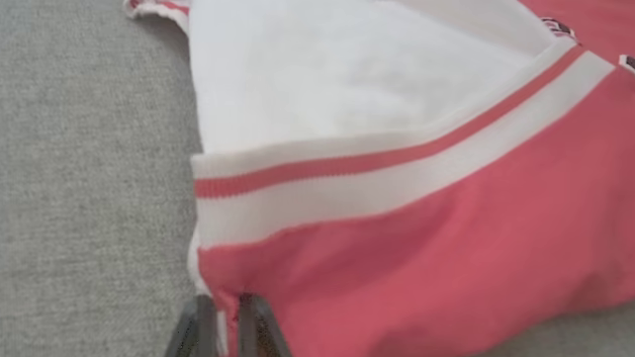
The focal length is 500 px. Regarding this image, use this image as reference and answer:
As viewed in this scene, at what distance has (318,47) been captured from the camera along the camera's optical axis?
14.3 centimetres

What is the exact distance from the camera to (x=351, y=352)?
0.094 m

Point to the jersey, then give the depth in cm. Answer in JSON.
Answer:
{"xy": [488, 215], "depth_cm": 12.5}

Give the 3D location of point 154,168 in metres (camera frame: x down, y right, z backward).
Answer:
(-0.003, -0.043, -0.127)

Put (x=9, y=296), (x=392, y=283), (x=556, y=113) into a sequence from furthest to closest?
1. (x=556, y=113)
2. (x=392, y=283)
3. (x=9, y=296)

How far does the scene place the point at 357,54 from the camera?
0.144m

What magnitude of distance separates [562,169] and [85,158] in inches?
4.84

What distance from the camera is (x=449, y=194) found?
127 millimetres

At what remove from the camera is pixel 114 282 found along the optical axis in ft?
0.322

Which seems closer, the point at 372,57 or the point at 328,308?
the point at 328,308

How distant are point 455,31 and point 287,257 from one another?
3.82 inches

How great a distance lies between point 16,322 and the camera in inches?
3.36

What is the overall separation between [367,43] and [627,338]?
0.323ft

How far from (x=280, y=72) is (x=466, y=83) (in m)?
0.052

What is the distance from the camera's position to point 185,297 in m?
0.100

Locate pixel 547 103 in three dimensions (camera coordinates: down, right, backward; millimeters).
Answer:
(-20, 63, -155)

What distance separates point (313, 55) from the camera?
0.463 ft
